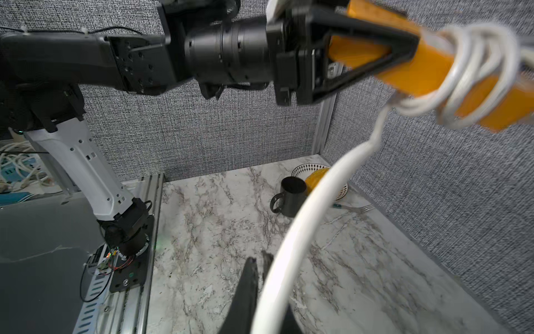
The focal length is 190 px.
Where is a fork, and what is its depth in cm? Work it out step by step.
Pixel: (362, 209)
Opposite edges: (337, 208), (372, 209)
Span in the image = sqrt((372 - 337)^2 + (209 - 208)^2) = 35 px
Real span ≈ 12.1 cm
Distance from the camera = focal length * real span / span in the image = 190 * 12.1 / 35 = 65.7 cm
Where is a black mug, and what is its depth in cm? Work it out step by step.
Pixel: (293, 199)
Opposite edges: (281, 212), (300, 178)
Span in the image = sqrt((300 - 281)^2 + (212 - 178)^2) = 39 px
Real span ≈ 12.0 cm
Distance from the camera = focal length * real span / span in the image = 190 * 12.0 / 39 = 58.5 cm
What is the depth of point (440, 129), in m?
0.500
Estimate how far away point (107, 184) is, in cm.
37.5
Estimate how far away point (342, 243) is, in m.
0.543
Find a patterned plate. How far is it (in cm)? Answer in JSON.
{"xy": [304, 169], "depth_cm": 78.2}
